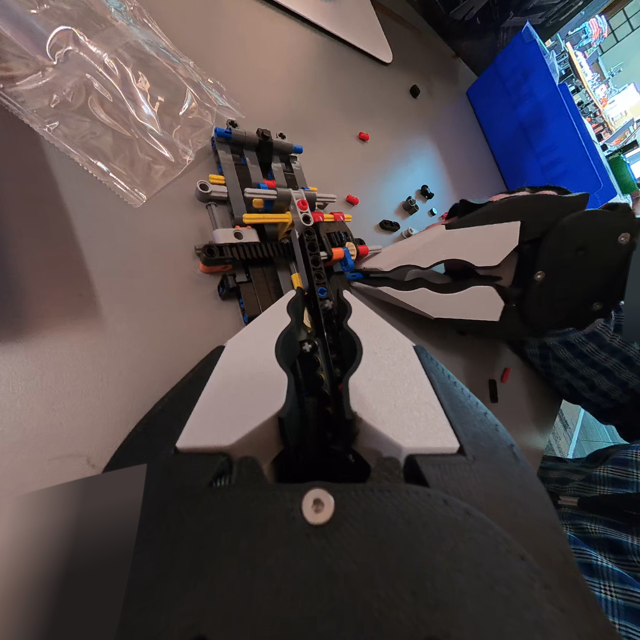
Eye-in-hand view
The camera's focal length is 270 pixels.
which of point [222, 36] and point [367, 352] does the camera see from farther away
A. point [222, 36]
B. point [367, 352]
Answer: A. point [222, 36]
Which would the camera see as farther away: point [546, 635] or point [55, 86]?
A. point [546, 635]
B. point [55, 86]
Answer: B. point [55, 86]
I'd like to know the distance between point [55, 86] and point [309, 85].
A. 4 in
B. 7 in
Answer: B. 7 in
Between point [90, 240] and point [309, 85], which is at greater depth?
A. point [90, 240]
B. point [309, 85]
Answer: B. point [309, 85]
